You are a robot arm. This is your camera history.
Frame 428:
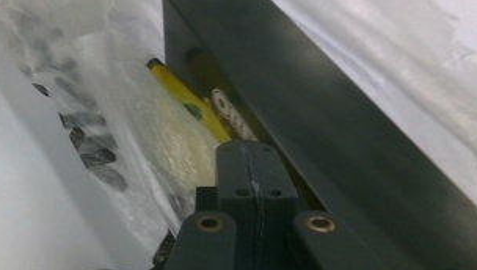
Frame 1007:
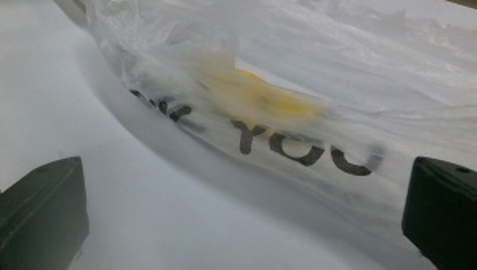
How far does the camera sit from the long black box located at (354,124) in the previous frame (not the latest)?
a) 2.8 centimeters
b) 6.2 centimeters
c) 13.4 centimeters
c
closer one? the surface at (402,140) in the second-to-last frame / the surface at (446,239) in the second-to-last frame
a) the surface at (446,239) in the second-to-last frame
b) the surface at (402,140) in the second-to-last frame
a
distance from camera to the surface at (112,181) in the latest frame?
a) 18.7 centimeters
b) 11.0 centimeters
a
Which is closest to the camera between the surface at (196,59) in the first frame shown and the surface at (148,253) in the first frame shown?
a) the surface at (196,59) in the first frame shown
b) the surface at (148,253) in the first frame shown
b
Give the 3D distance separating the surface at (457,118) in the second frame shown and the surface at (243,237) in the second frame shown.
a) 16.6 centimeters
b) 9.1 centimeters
a
